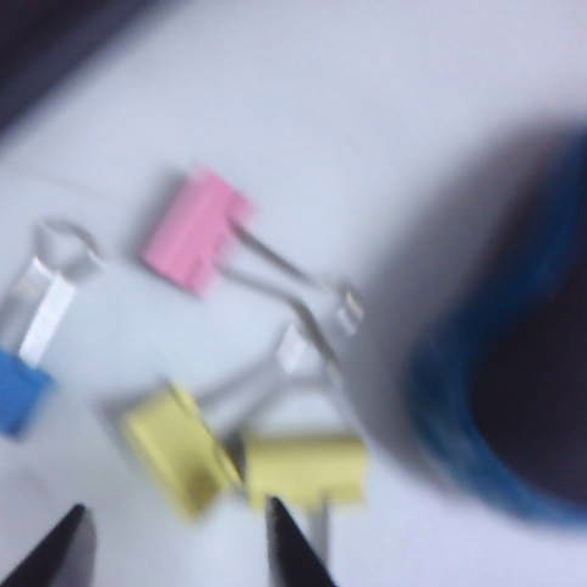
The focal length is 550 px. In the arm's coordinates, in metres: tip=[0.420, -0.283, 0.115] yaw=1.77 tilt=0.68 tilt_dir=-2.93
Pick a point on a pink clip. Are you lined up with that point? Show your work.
Pink clip: pixel (192, 239)
Spot straight below the gripper: (191, 491)
Offset right in the picture ≈ -0.001 m
Offset up in the picture ≈ 0.054 m
Picture right, in the arm's axes = (cos(yaw), sin(yaw)) = (cos(1.77), sin(1.77)) = (-0.198, 0.980)
Picture up, in the arm's axes = (-sin(yaw), cos(yaw)) = (-0.980, -0.198)
Move = offset right · picture right + offset up · picture up = -0.001 · (-0.198, 0.980) + 0.054 · (-0.980, -0.198) = (-0.053, -0.012) m
Target = tip + move = (0.420, -0.283) + (-0.053, -0.012) = (0.367, -0.295) m
Length of the move = √((-0.053)² + (-0.012)²) = 0.054 m
Lined up (within 0.02 m)? 0.054 ≥ 0.02, so no
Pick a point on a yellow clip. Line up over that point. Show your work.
Yellow clip: pixel (168, 433)
Spot straight below the gripper: (191, 491)
Offset right in the picture ≈ -0.006 m
Offset up in the picture ≈ 0.011 m
Picture right, in the arm's axes = (cos(yaw), sin(yaw)) = (cos(1.77), sin(1.77)) = (-0.198, 0.980)
Picture up, in the arm's axes = (-sin(yaw), cos(yaw)) = (-0.980, -0.198)
Move = offset right · picture right + offset up · picture up = -0.006 · (-0.198, 0.980) + 0.011 · (-0.980, -0.198) = (-0.010, -0.008) m
Target = tip + move = (0.420, -0.283) + (-0.010, -0.008) = (0.410, -0.291) m
Length of the move = √((-0.010)² + (-0.008)²) = 0.013 m
Already lined up (within 0.02 m)? 0.013 < 0.02, so yes
